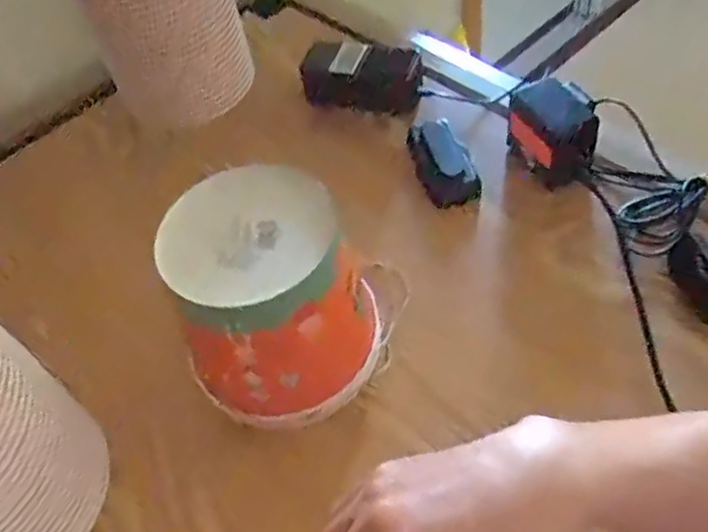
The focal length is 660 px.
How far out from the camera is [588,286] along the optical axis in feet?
1.926

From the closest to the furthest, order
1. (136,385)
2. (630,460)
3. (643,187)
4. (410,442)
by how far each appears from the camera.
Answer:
(630,460)
(410,442)
(643,187)
(136,385)

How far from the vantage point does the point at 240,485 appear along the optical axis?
1.663 feet

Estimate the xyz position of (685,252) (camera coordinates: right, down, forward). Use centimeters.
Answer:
(27.4, -1.1, 56.1)

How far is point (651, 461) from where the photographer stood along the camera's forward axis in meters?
0.333

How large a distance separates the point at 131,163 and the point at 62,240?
135mm

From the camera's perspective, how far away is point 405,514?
28.2 cm

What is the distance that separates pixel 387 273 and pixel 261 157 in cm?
37.3

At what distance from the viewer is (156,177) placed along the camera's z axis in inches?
34.00

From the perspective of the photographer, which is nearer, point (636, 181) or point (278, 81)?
point (636, 181)

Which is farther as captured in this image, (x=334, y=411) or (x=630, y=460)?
(x=334, y=411)

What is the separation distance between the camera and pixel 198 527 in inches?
19.39

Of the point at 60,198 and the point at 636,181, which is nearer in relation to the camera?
the point at 636,181

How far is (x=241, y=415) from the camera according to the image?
1.721ft

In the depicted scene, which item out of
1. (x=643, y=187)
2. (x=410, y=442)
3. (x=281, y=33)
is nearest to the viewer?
(x=410, y=442)

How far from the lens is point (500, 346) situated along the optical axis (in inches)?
22.12

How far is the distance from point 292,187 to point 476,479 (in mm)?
258

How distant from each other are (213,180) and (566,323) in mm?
319

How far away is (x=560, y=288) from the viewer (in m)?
0.586

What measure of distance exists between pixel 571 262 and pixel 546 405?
0.431 feet

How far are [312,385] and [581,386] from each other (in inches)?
8.58

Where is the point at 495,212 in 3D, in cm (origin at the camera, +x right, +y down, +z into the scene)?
(13.6, -5.1, 64.1)

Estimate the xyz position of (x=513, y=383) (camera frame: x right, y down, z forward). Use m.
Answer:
(0.131, 0.097, 0.553)
